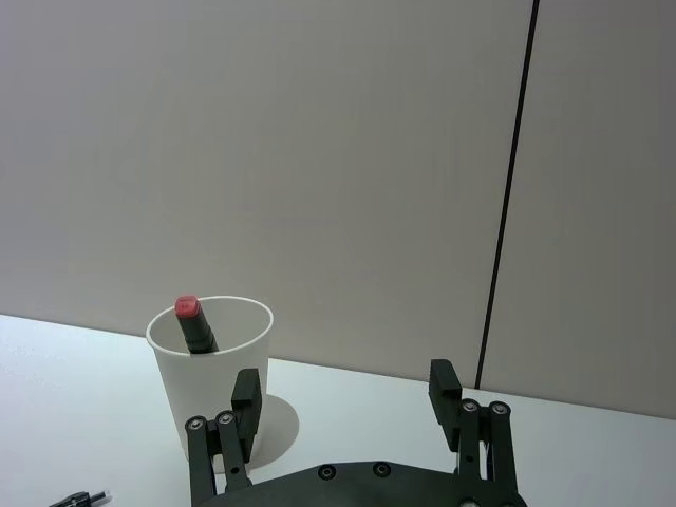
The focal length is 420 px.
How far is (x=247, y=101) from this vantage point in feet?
1.223

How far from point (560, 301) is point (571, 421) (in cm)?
10.8

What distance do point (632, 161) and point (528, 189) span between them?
76mm

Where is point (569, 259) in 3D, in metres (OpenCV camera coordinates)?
(0.205, 0.005, 0.362)

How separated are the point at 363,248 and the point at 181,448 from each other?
235 millimetres

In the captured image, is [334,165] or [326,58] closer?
[326,58]

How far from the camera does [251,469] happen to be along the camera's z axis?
332 millimetres

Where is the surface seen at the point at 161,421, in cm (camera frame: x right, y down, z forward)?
(-15.5, 14.9, 36.6)

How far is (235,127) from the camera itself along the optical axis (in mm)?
385

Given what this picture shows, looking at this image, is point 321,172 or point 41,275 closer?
point 321,172

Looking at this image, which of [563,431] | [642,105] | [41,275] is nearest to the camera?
[642,105]

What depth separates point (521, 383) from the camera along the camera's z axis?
0.424 meters

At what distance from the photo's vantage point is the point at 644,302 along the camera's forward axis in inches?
14.22

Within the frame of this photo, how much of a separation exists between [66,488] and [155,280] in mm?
223

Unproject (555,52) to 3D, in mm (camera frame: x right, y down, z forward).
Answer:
(161, -149, 304)

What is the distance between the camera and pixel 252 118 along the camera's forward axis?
1.241 feet

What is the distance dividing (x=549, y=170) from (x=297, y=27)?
0.237m

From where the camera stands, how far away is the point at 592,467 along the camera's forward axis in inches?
12.94

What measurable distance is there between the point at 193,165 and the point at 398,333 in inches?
10.57

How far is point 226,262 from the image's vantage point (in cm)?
44.7

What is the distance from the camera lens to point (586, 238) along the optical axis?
0.352m

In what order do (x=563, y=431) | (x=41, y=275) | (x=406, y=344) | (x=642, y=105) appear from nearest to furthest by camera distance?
(x=642, y=105) → (x=563, y=431) → (x=406, y=344) → (x=41, y=275)
